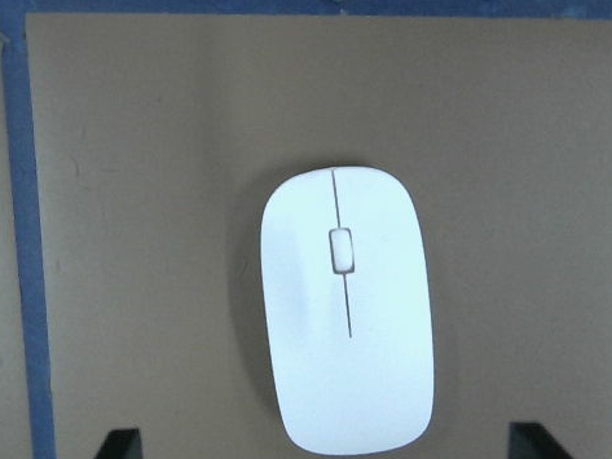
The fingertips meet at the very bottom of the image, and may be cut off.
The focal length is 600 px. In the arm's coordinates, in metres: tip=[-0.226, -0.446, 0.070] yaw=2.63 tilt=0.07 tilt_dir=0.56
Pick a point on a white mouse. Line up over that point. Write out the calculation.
White mouse: at (346, 326)
Spot straight below the gripper: (315, 357)
Gap right in the image ≈ 0.011 m
Gap up in the image ≈ 0.012 m
Image right, in the arm's axes = (cos(yaw), sin(yaw)) = (cos(2.63), sin(2.63)) = (-0.872, 0.490)
Image up, in the arm's axes = (-sin(yaw), cos(yaw)) = (-0.490, -0.872)
Move = gap right × image right + gap up × image up = 0.011 × (-0.872, 0.490) + 0.012 × (-0.490, -0.872) = (-0.015, -0.005) m
New position = tip + move = (-0.226, -0.446) + (-0.015, -0.005) = (-0.241, -0.451) m
Length of the move = √((-0.015)² + (-0.005)²) = 0.016 m
Lined up already (within 0.02 m)? 0.016 < 0.02, so yes
